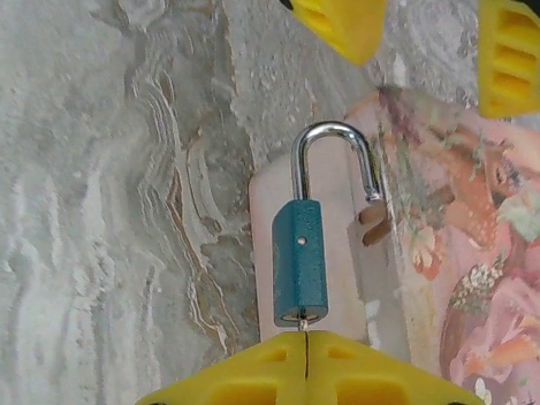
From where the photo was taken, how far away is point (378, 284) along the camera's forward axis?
0.435 feet

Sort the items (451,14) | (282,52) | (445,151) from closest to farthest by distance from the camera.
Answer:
(445,151), (282,52), (451,14)

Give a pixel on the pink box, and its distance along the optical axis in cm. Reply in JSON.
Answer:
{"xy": [485, 288], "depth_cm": 15.1}

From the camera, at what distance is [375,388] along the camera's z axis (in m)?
0.07

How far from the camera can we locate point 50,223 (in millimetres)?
164

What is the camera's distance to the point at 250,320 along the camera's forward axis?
0.20m

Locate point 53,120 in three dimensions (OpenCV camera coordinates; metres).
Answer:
(-0.082, -0.031, 0.174)

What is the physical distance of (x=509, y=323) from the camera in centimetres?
15.3

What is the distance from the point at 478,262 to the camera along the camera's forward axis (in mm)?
153

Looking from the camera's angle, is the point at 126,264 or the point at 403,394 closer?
the point at 403,394

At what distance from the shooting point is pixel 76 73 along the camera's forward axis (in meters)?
0.18

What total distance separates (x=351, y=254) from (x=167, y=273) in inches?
3.08

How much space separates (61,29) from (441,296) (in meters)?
0.18

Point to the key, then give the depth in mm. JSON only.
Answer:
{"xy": [303, 321], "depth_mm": 94}

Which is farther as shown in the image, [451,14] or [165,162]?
[451,14]

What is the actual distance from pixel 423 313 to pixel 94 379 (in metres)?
0.11

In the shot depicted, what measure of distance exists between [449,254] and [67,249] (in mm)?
133

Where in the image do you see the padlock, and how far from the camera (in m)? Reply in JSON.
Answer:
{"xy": [301, 261], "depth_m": 0.090}

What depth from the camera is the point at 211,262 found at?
0.19 m

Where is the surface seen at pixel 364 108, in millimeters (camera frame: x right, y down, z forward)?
(31, -31, 145)
